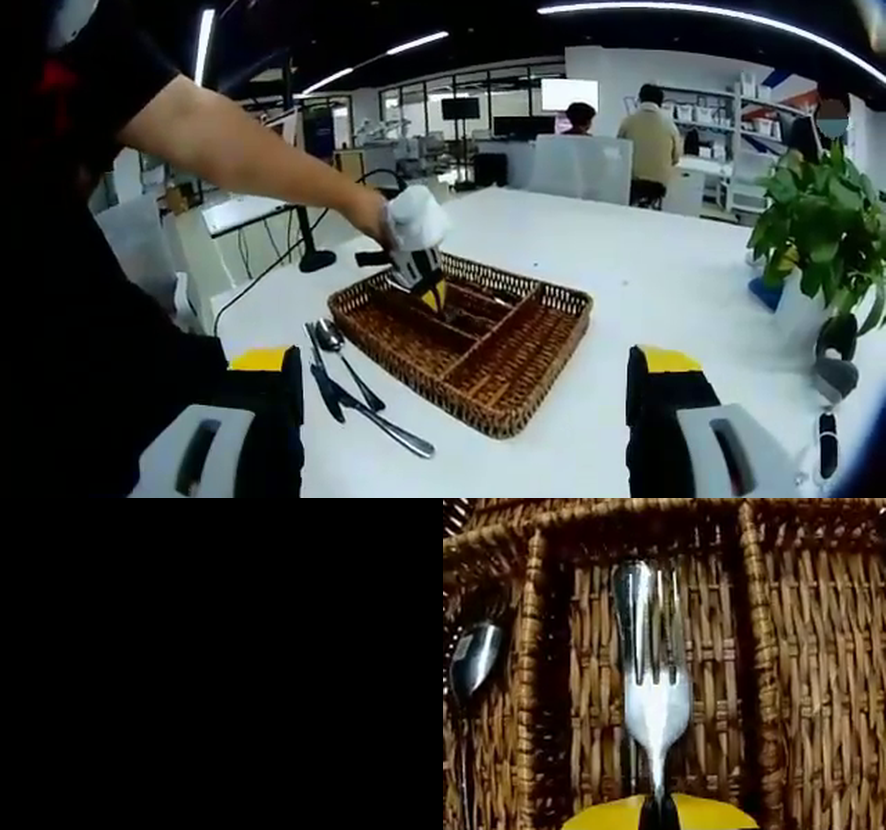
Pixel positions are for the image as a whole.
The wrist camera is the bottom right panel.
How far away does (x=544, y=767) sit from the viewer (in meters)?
0.127

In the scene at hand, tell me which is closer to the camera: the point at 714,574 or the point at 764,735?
the point at 764,735

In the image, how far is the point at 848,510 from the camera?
0.118 m

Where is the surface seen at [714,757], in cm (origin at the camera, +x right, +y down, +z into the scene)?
(2.2, 4.0, 14.3)

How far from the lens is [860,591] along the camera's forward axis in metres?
0.146

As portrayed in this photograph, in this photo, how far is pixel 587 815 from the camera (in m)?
0.091

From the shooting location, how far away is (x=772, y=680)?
107 millimetres

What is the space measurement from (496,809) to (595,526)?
0.142m

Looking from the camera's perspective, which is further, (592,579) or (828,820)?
(592,579)

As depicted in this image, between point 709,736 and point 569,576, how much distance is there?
0.099 meters

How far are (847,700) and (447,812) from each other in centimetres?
21.0

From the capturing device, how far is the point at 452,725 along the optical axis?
159 mm

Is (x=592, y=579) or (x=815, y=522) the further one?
(x=592, y=579)

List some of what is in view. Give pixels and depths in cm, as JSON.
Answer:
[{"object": "fork", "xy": [655, 677], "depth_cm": 12.8}]

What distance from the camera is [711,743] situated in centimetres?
14.5

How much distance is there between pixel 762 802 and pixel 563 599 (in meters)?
0.118

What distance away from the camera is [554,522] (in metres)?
0.126

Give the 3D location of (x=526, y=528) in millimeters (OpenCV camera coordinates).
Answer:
(-56, -55, 128)
